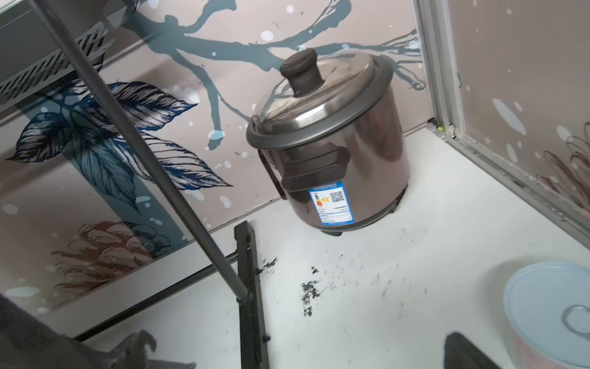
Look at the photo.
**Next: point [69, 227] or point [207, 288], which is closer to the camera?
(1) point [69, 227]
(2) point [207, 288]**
2

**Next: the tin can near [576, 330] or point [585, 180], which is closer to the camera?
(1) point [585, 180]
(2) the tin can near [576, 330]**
2

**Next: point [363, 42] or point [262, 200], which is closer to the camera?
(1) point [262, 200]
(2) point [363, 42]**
2

